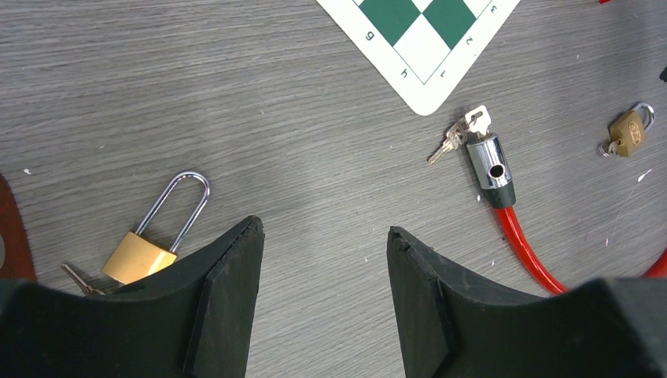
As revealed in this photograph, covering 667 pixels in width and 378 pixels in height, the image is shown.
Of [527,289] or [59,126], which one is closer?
[59,126]

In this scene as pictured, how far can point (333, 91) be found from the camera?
0.235m

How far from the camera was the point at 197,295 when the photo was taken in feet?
0.243

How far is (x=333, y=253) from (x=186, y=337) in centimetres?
17.9

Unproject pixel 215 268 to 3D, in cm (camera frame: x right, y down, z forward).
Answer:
(-3.2, 2.1, 9.1)

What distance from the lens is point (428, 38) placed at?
258 millimetres

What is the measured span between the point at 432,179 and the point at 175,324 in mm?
237

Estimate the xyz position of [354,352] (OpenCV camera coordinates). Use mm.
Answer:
(16, 124, 258)

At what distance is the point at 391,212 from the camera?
10.22 inches

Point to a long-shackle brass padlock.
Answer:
(145, 250)

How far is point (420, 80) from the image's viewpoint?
258mm

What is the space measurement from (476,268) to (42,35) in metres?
0.336

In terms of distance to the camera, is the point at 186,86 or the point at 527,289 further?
the point at 527,289

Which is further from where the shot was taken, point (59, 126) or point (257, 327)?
point (257, 327)

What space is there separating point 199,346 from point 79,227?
6.27 inches

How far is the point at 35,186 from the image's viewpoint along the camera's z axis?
0.179 metres

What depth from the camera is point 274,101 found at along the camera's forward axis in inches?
8.70

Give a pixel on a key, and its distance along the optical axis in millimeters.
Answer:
[79, 279], 186 millimeters

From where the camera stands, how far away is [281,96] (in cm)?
22.2
